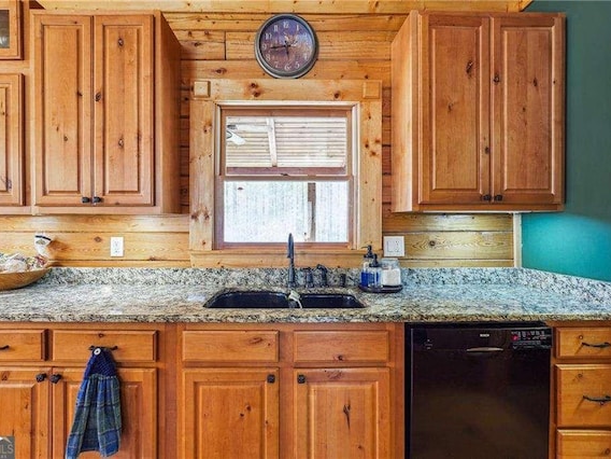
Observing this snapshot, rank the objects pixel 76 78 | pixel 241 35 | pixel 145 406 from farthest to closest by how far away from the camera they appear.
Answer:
pixel 241 35
pixel 76 78
pixel 145 406

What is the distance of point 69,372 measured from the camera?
1.53 metres

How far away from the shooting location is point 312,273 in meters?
2.16

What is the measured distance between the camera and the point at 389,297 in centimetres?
188

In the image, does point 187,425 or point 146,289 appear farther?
point 146,289

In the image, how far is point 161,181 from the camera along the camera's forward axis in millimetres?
1897

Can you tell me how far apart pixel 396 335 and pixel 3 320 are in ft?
5.37

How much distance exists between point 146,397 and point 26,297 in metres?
0.83

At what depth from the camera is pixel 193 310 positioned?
1590 mm

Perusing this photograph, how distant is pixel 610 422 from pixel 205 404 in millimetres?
1677

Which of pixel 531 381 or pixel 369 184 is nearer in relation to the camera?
pixel 531 381

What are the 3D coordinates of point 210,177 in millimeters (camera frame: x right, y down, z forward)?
(-560, -306, 2178)

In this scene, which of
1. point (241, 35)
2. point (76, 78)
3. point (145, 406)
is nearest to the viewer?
point (145, 406)

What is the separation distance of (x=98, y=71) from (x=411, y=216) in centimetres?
189

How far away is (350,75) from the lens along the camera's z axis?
2.23 m

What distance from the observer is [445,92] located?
6.26 ft

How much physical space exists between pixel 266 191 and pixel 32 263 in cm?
139

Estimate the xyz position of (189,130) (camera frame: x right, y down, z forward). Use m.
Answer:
(-0.68, -0.58, 2.18)

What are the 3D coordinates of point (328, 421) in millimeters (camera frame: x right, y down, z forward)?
(96, 806, 1578)

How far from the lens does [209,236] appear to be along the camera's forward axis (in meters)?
2.18

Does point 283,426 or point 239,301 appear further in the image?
point 239,301

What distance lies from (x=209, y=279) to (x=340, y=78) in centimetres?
142

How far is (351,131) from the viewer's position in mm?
2289
